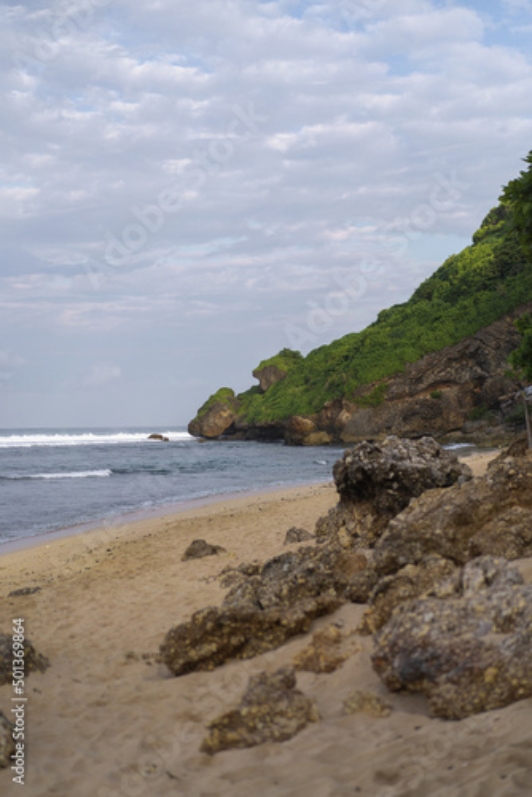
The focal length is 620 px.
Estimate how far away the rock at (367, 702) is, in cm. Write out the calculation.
Edge pixels: (343, 702), (392, 708)
Physical size ≈ 35.3 cm
Apparent size = √((392 - 343)² + (708 - 702)²) = 49 px
Depth = focal length × physical size / apparent size = 620 × 35.3 / 49 = 446.7 cm
